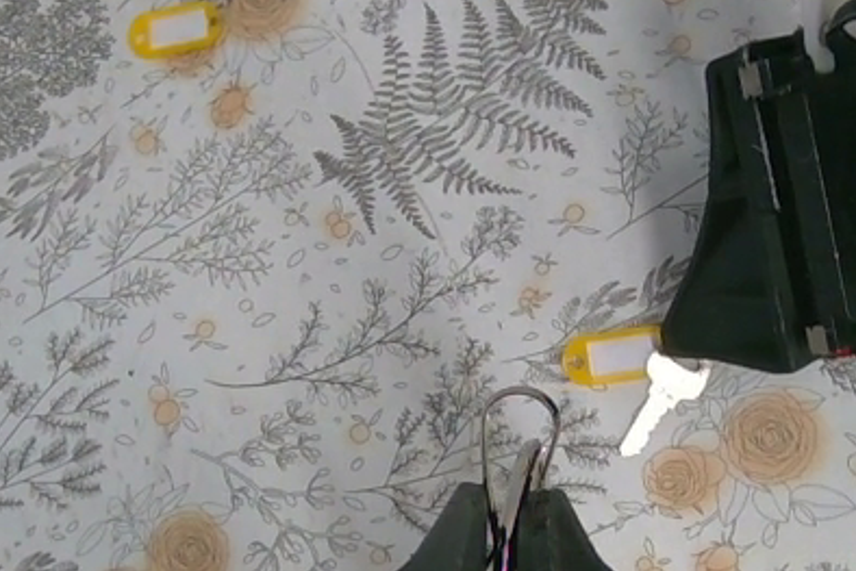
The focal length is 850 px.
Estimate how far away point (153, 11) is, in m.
0.406
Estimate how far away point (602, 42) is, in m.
0.375
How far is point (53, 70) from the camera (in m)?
0.414
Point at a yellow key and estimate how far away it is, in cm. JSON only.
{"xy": [181, 29], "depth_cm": 40.3}
